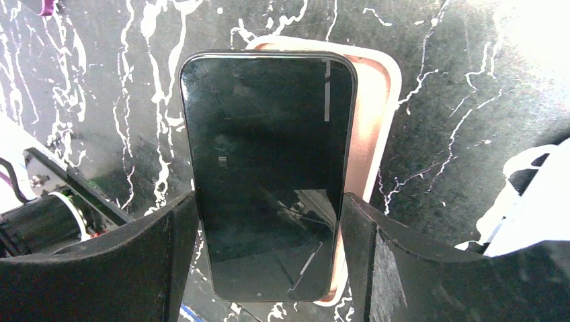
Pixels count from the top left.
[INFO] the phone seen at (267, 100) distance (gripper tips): 5.3 centimeters
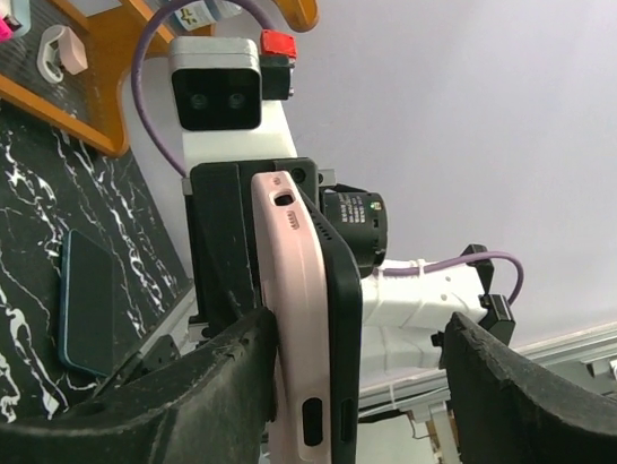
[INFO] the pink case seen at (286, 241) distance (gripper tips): 3.8 centimeters
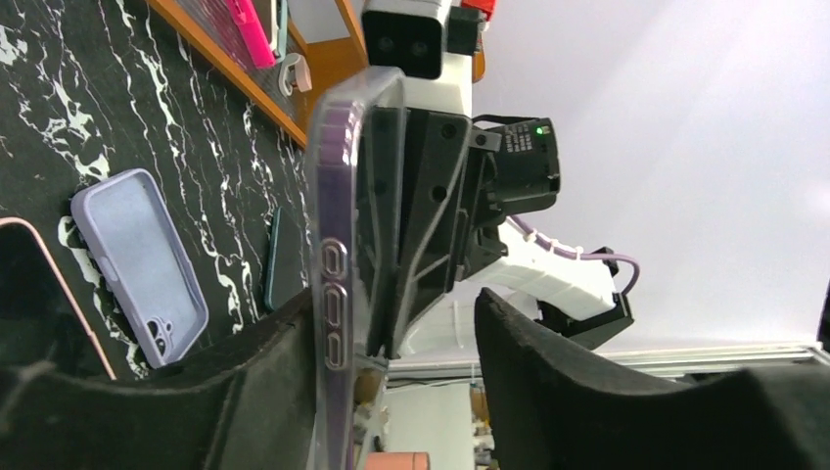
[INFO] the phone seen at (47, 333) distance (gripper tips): 22.9 centimeters
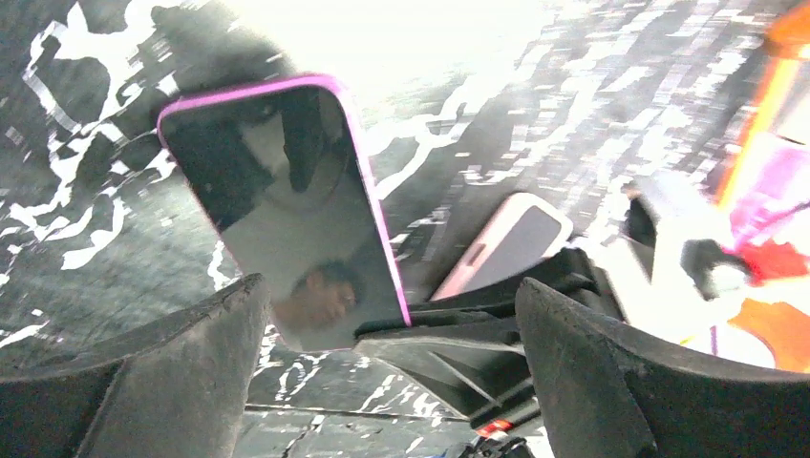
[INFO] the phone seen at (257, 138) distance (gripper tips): 7.0 centimeters
